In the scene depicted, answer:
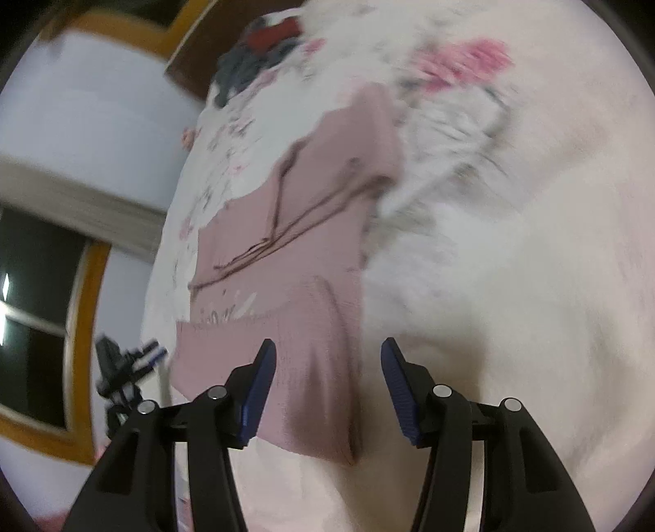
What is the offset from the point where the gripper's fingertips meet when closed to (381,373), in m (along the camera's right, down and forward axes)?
(0.033, 0.025, 0.023)

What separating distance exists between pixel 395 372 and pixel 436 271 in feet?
0.237

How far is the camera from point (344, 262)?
20.4 centimetres

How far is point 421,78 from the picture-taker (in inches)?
7.65

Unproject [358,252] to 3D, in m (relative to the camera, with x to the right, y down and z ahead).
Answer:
(0.023, -0.020, 0.194)

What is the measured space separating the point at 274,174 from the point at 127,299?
1487 mm

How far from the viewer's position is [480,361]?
11.1 cm

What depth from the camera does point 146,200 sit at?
4.369ft

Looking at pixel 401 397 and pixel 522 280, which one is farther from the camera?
pixel 522 280

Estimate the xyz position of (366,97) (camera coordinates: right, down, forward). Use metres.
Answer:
(0.042, -0.201, 0.224)

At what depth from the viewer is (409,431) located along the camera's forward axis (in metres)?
0.069

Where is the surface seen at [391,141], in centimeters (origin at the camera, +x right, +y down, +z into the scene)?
(5.7, -12.3, 19.8)

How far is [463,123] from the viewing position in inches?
5.76

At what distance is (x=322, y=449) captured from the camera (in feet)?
0.499

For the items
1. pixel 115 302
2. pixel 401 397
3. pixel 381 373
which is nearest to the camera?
pixel 401 397

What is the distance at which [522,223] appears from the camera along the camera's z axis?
0.110 metres

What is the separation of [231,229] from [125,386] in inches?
15.42

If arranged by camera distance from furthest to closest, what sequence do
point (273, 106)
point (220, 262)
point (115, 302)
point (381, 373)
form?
point (115, 302), point (273, 106), point (220, 262), point (381, 373)

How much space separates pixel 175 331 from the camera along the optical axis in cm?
52.6

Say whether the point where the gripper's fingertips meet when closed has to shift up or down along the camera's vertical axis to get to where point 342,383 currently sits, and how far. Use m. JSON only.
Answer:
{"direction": "down", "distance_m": 0.038}

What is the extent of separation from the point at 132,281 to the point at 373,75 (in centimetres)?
166.9

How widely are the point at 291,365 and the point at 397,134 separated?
234mm

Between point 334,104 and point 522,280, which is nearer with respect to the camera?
point 522,280

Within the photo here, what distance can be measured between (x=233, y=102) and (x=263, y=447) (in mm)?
1192

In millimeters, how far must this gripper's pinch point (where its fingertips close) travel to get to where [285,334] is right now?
110

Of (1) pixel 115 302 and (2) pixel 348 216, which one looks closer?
(2) pixel 348 216

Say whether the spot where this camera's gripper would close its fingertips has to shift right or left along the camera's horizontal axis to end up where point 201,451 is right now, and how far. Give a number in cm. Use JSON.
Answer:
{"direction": "left", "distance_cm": 3.5}
